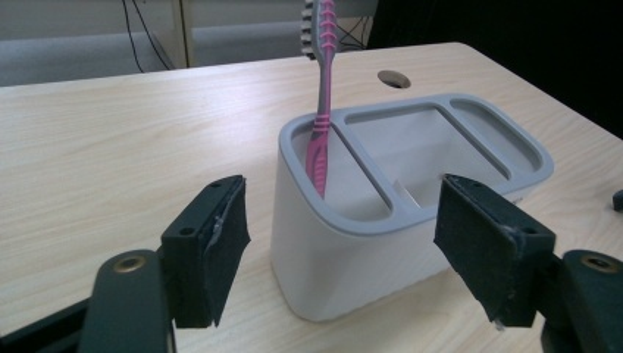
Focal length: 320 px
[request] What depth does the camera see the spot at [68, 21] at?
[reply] 44.1 in
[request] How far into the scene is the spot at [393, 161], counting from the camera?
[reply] 9.2 in
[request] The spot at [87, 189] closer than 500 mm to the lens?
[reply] yes
